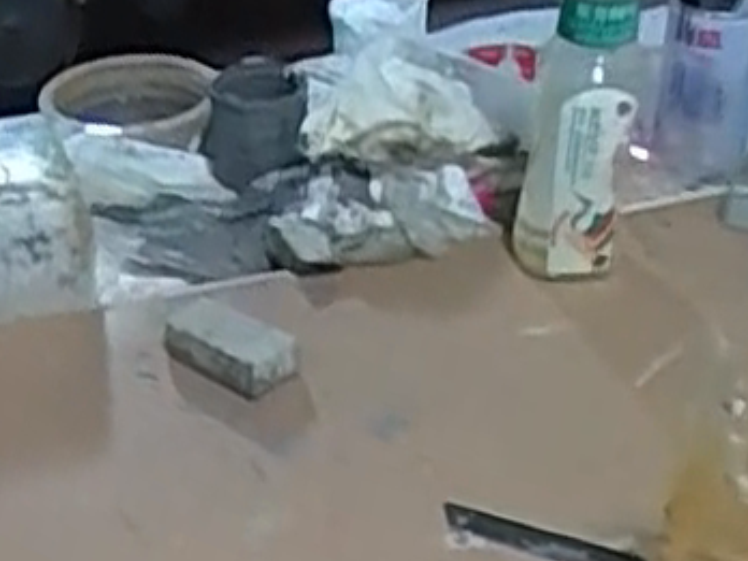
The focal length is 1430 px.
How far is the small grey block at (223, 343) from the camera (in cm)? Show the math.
Edge pixels: (168, 314), (294, 377)
Real size ≈ 7.6 cm
Apparent size = √((294 − 168)² + (377 − 314)²) = 141 px
Distance from the camera = focal length × real size ÷ apparent size = 1430 × 7.6 ÷ 141 = 77.1 cm
